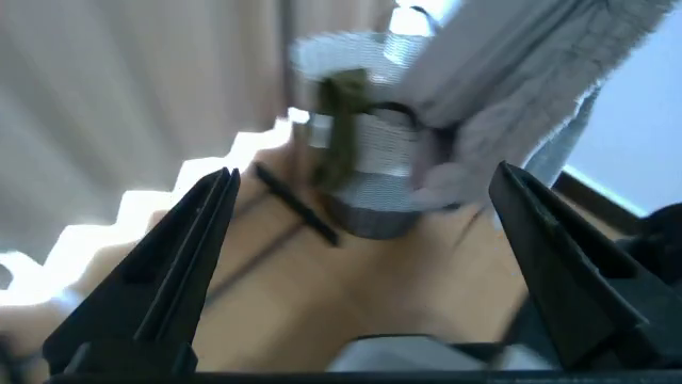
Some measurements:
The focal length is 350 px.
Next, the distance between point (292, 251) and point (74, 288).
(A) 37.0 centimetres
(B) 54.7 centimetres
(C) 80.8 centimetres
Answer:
B
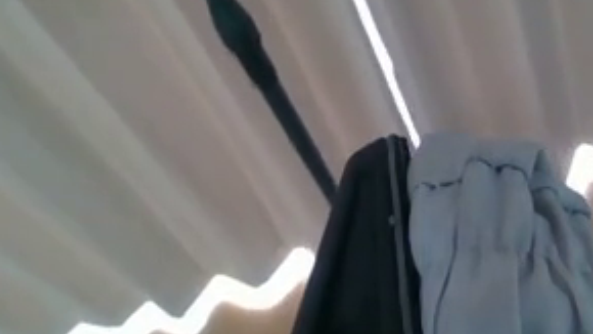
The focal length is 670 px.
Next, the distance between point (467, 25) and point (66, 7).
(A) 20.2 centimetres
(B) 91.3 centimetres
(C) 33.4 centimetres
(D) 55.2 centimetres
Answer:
D
